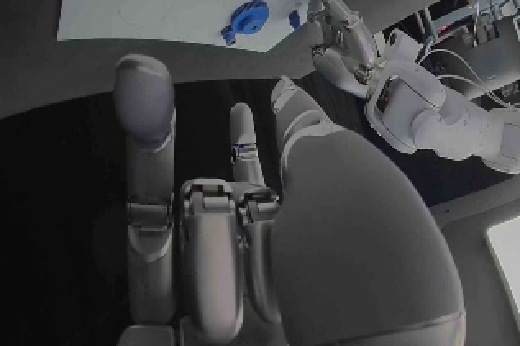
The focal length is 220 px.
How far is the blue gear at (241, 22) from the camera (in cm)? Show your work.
Real size ≈ 7.6 cm
Edges: (222, 32), (268, 9)
Size in pixels = √((268 - 222)² + (32 - 9)²) = 51 px
Distance from the camera = focal length · real size / size in pixels = 220 · 7.6 / 51 = 32.8 cm
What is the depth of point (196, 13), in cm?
25.0
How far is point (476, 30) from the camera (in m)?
1.06
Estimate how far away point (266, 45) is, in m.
0.45
